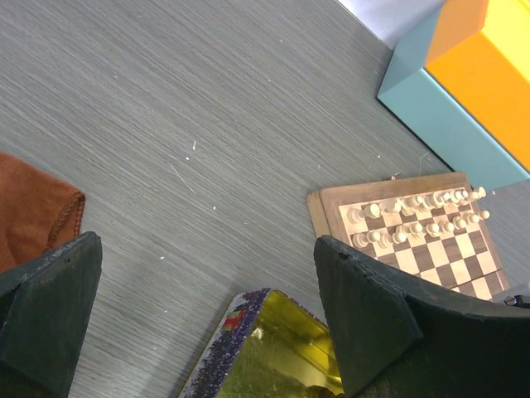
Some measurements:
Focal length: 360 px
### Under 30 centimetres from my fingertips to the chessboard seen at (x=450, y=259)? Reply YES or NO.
NO.

